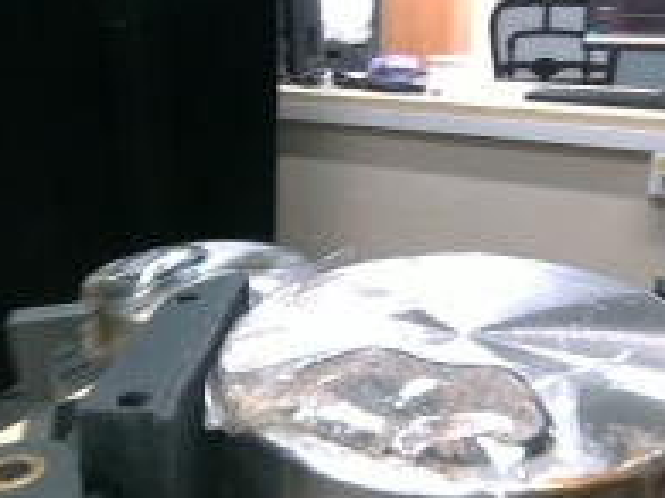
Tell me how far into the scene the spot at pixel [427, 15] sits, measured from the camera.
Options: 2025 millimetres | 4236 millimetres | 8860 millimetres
4236 millimetres
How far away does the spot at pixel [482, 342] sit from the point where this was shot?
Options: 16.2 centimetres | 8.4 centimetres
8.4 centimetres
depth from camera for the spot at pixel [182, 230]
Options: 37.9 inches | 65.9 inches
65.9 inches
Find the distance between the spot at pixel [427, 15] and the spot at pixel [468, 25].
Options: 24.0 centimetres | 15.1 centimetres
24.0 centimetres
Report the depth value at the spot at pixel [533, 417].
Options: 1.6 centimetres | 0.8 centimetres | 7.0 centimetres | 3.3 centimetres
7.0 centimetres
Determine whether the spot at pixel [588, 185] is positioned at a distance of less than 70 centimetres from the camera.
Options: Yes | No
No
